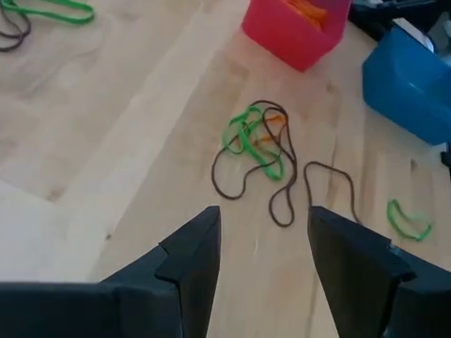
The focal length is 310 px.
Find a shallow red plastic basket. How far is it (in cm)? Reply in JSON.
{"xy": [275, 26], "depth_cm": 38.8}
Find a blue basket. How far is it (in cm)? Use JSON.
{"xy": [415, 90], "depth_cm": 42.4}
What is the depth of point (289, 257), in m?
0.295
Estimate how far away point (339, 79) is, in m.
0.470
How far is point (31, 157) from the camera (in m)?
0.230
